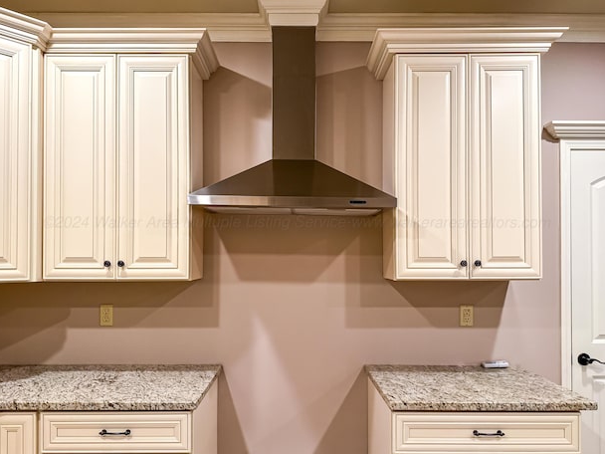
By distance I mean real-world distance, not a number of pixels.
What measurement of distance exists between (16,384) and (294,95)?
1838 mm

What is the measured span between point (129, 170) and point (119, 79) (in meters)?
0.42

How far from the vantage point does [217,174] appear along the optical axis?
8.36ft

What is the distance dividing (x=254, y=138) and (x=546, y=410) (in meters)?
1.82

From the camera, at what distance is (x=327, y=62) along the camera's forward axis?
2.57 metres

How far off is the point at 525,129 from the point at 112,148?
1.88 metres

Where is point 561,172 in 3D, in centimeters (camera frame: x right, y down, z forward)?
(137, -29, 256)

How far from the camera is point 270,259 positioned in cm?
254

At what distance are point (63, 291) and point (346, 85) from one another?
72.6 inches

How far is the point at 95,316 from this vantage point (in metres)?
2.51

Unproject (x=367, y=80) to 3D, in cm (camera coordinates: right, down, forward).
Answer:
(35, -78, 257)

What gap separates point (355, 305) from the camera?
2.55 meters

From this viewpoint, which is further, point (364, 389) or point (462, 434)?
point (364, 389)

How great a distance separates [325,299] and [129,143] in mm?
1237

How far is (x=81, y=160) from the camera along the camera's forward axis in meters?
2.18

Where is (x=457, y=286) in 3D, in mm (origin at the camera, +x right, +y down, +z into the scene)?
(811, 310, 2546)

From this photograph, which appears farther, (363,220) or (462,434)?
(363,220)

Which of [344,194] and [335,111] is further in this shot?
[335,111]

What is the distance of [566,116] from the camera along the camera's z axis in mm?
2595

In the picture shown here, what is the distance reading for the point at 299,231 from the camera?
2.55m

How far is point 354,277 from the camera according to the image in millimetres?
2553
